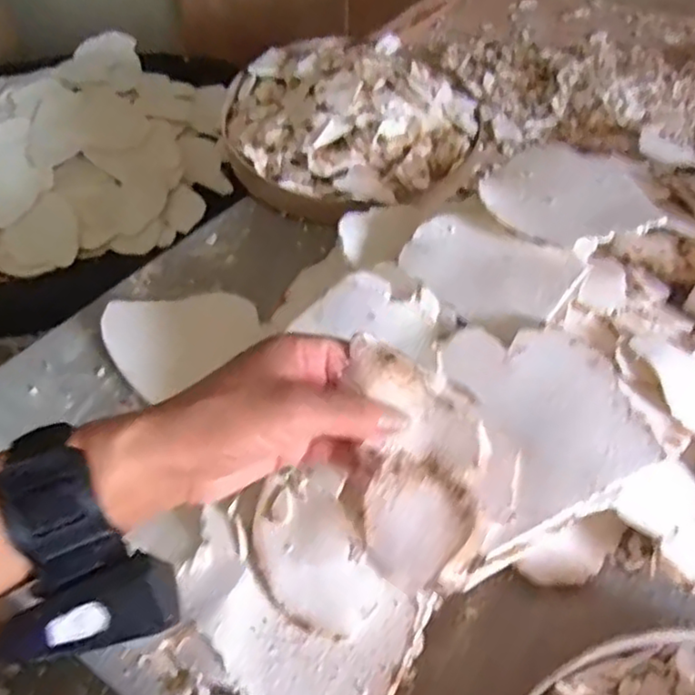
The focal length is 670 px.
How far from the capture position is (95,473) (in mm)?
278

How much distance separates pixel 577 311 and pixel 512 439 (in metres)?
0.175

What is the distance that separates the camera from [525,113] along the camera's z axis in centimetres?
85.1

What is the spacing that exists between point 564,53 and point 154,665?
0.853 m

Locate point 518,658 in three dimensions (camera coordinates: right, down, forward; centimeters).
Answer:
(11.1, 20.3, 43.8)

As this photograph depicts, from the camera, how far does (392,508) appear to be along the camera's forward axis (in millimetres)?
326

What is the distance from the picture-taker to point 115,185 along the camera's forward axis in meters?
1.114

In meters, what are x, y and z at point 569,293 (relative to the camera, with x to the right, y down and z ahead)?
(0.173, -0.042, 0.522)

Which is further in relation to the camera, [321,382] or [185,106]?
[185,106]

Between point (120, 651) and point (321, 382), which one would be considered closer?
point (321, 382)

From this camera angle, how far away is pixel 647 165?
2.480 ft

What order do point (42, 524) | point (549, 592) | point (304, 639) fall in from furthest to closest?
point (549, 592), point (304, 639), point (42, 524)

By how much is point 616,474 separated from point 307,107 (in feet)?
1.636

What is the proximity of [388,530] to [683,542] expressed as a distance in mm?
234

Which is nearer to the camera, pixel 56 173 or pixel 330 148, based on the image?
pixel 330 148

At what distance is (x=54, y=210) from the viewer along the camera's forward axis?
1.090 meters

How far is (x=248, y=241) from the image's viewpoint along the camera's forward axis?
0.708 metres

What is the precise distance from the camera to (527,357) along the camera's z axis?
1.548 ft

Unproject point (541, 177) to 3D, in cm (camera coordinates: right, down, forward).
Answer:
(18.0, -15.7, 62.0)

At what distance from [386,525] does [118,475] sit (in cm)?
12.7

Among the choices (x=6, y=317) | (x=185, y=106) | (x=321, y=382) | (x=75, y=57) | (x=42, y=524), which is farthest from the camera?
(x=75, y=57)

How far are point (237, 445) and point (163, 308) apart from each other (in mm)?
363

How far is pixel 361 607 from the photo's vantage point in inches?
15.78
